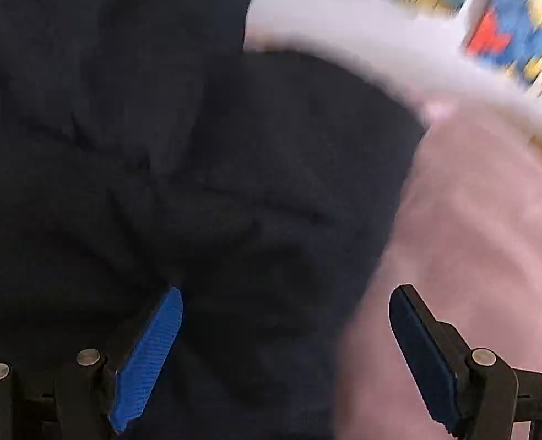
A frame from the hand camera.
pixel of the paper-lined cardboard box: Paper-lined cardboard box not visible.
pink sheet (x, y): column 512, row 285
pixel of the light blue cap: Not in view.
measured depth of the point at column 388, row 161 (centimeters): 18
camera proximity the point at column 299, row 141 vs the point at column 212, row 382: point at column 212, row 382
